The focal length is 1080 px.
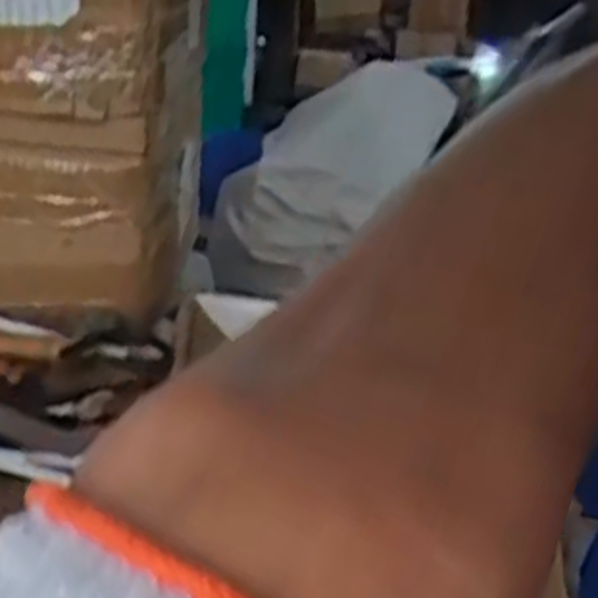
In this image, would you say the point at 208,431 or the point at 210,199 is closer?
the point at 208,431

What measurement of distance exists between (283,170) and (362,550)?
103.07 inches

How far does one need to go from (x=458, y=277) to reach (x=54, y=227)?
34.53 inches

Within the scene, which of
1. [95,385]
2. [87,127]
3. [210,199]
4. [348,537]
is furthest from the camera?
[210,199]

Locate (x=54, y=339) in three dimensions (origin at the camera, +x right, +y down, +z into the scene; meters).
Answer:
(-0.222, 0.036, 0.970)

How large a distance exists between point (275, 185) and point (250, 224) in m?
0.114

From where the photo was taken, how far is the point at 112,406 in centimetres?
84.9

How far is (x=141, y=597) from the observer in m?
0.117

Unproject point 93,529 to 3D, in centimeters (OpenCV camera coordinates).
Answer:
(-2.5, 2.7, 12.5)

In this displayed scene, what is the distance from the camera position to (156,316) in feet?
3.438

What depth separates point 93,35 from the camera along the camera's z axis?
953 millimetres

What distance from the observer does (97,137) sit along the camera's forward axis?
97.8cm

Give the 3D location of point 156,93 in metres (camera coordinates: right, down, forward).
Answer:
(-0.129, -0.184, 0.990)

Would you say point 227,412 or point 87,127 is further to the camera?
point 87,127

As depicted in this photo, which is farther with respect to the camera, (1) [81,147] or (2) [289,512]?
(1) [81,147]

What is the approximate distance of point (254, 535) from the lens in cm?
12.3

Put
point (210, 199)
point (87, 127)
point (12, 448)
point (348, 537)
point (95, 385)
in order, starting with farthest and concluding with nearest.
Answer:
point (210, 199) > point (87, 127) > point (95, 385) > point (12, 448) > point (348, 537)

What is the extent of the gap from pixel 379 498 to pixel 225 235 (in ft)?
8.636

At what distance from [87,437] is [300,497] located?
718 millimetres

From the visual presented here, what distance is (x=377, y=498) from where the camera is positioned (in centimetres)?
12.8

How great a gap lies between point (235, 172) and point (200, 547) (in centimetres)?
264.6

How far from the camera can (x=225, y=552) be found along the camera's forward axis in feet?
0.399

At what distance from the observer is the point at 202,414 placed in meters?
0.138
